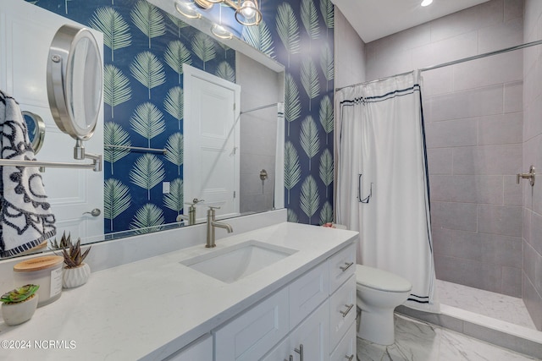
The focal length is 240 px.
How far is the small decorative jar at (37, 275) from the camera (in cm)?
60.2
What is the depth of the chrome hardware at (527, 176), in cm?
174.4
